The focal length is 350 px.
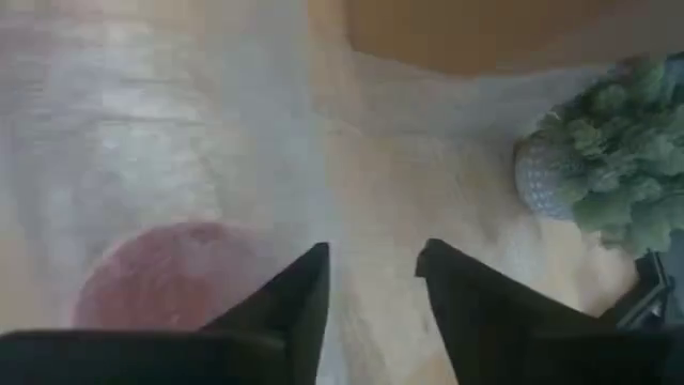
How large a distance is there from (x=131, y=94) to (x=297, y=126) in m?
0.12

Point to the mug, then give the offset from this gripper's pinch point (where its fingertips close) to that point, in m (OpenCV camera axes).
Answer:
(172, 272), offset (-0.125, 0.034, 0.124)

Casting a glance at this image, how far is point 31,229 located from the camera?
20.6 centimetres

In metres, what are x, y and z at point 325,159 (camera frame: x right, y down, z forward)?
(-0.014, -0.028, 0.280)

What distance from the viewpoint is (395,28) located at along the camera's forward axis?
0.839 ft

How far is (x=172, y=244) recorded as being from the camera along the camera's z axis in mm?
234

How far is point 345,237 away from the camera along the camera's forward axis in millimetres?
284

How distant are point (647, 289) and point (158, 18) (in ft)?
1.97

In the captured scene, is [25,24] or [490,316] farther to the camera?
[25,24]

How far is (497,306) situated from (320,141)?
8.97 inches

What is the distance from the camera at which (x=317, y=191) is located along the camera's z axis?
0.28 meters

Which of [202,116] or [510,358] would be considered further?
[202,116]

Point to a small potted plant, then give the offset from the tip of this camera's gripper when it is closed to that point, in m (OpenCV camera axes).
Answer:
[604, 160], offset (0.187, -0.044, 0.149)

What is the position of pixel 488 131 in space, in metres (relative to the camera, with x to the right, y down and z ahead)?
(0.141, -0.061, 0.332)

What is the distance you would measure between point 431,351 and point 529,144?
21.2 centimetres

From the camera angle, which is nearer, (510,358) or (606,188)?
(510,358)

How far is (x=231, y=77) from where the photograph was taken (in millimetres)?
255

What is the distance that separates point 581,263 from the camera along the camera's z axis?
39.7cm

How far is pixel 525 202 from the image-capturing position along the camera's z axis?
1.174 ft
